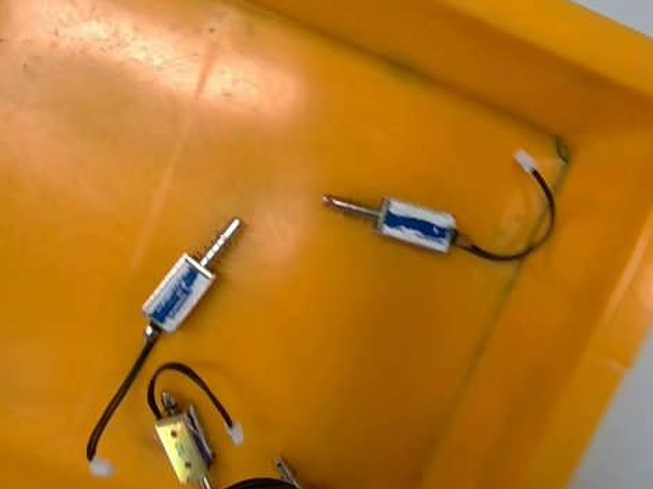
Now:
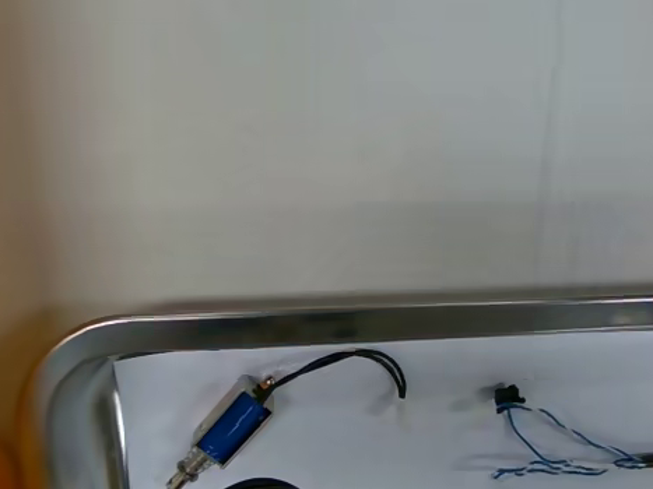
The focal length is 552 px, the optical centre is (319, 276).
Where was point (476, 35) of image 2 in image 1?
out of view
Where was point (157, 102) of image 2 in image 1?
[604, 453]
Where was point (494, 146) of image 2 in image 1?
out of view
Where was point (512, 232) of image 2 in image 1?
out of view
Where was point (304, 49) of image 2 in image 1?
out of view
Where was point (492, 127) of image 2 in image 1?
out of view
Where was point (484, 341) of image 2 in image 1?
out of view
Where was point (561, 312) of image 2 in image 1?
out of view
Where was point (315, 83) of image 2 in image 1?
out of view
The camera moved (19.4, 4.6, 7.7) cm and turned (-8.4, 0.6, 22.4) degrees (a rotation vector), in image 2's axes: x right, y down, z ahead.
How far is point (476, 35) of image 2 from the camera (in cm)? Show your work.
Same point in image 1: out of view, so can't triangulate
Estimated depth ≈ 18.5 cm
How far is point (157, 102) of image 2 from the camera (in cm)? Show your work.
Same point in image 1: (604, 453)
Lens distortion: small
Without the rotation = (604, 453) rotated by (8.4, -0.6, -22.4) degrees = (620, 253)
Disparity in x = 620 - 157 = 463 px
Pixels from centre = 620 - 319 = 301 px
Depth = (focal length × move right - pixels from centre × move ahead) / disparity = (552 × 19.4 - 301 × 7.7) / 463 = (10708.8 - 2317.7) / 463 = 8391.1 / 463 = 18.1 cm
